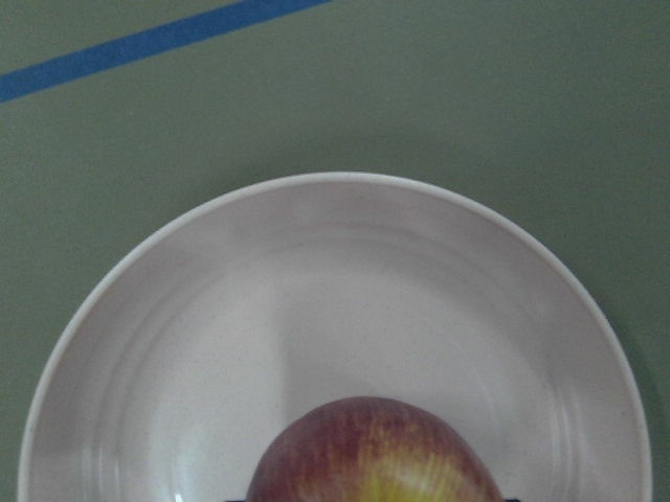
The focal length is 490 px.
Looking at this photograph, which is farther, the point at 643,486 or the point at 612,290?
the point at 612,290

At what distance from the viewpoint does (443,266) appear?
17.1 cm

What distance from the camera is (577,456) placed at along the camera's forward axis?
16.8cm

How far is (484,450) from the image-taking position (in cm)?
17.4

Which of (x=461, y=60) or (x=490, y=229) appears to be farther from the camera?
(x=461, y=60)

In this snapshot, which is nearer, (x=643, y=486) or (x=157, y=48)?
(x=643, y=486)

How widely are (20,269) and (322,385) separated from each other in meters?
0.12

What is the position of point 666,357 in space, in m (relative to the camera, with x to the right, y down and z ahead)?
(0.125, 0.039, 0.183)

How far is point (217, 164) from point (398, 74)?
76mm

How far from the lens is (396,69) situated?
0.604 feet

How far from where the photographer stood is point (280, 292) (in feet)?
0.57

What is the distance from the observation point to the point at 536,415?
0.564 ft

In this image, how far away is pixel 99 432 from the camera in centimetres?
16.4

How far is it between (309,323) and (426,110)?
3.59 inches

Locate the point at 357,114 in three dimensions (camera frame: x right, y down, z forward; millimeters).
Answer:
(8, -52, 183)

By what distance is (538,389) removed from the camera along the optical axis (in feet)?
0.56

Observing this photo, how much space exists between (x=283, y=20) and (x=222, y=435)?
15.5 cm

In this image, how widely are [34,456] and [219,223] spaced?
0.302ft

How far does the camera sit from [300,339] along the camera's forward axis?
0.17m

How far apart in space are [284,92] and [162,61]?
0.153ft

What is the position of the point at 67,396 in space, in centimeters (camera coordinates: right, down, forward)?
(-8.5, 4.6, 15.4)
